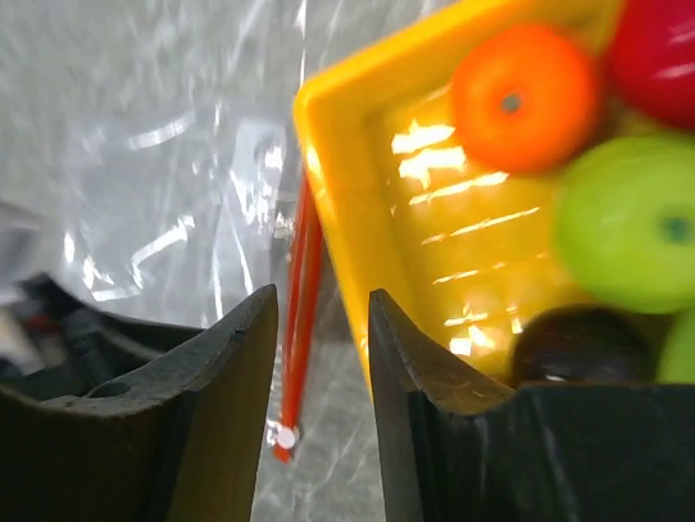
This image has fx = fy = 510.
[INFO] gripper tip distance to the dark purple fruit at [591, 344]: 14.7 centimeters
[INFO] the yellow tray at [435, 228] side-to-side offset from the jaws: 6.4 centimeters to the right
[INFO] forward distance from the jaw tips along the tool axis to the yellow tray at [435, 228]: 12.4 centimeters
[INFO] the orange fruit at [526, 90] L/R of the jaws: right
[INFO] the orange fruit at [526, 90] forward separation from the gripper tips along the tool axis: 11.8 centimeters
